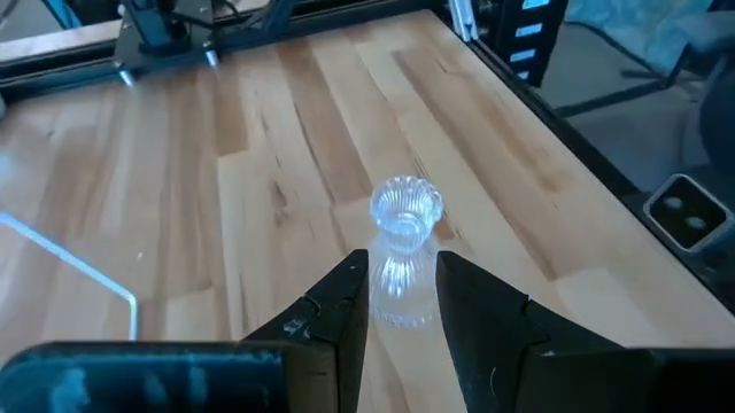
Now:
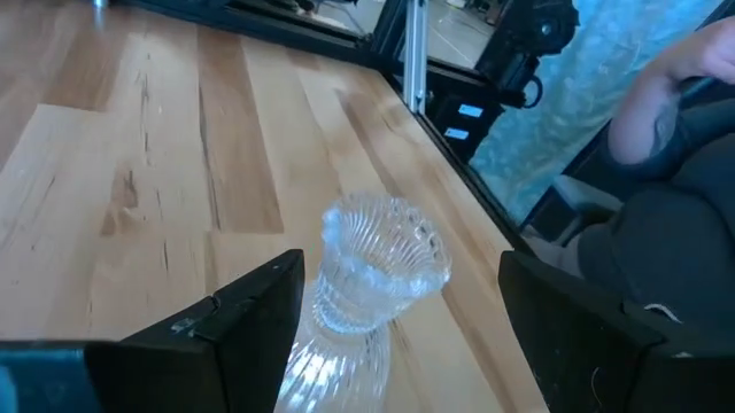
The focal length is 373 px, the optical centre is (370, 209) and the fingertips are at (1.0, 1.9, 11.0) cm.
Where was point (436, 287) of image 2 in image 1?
[439, 217]
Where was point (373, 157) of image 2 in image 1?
[432, 107]
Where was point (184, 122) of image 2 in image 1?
[293, 135]
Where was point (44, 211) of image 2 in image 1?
[246, 225]
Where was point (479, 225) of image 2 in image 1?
[533, 136]
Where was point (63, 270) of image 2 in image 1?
[267, 252]
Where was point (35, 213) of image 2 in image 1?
[242, 228]
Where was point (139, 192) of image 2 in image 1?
[285, 194]
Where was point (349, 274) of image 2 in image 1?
[392, 231]
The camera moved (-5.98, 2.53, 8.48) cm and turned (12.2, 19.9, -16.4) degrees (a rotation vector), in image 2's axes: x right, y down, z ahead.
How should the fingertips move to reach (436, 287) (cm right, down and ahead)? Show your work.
Same point in image 1: (439, 217)
Lens distortion: small
With the camera's turn undone = (439, 217) rotated by (-12.2, -19.9, 16.4) degrees = (292, 299)
Disparity in x = 292 - 436 = -144 px
Pixels from centre = 292 - 370 = -78 px
Depth = (focal length * move right - pixels from centre * move ahead) / disparity = (373 * (-5.98) - (-78) * 8.48) / (-144) = (-2230.54 - (-661.44)) / (-144) = -1569.1 / (-144) = 10.9 cm
Right of the camera = (x - centre x) * depth / focal length = (436 - 370) * 10.9 / 373 = 1.9 cm
Down from the camera = (y - centre y) * depth / focal length = (287 - 209) * 10.9 / 373 = 2.3 cm
From the fingertips = (right, down, depth) - fingertips = (1.9, 2.3, 10.9) - (1.0, 1.9, 11.0) = (0.9, 0.4, -0.1) cm
Between the fingers? yes
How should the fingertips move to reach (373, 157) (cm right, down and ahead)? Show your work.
Same point in image 1: (432, 107)
Lens distortion: small
With the camera's turn undone = (432, 107) rotated by (-12.2, -19.9, 16.4) degrees = (317, 191)
Disparity in x = 317 - 373 = -56 px
Pixels from centre = 317 - 370 = -53 px
Depth = (focal length * move right - pixels from centre * move ahead) / disparity = (373 * (-5.98) - (-53) * 8.48) / (-56) = (-2230.54 - (-449.44)) / (-56) = -1781.1 / (-56) = 31.8 cm
Right of the camera = (x - centre x) * depth / focal length = (373 - 370) * 31.8 / 373 = 0.3 cm
Down from the camera = (y - centre y) * depth / focal length = (157 - 209) * 31.8 / 373 = -4.4 cm
From the fingertips = (right, down, depth) - fingertips = (0.3, -4.4, 31.8) - (1.0, 1.9, 11.0) = (-0.7, -6.3, 20.8) cm
Between the fingers? no
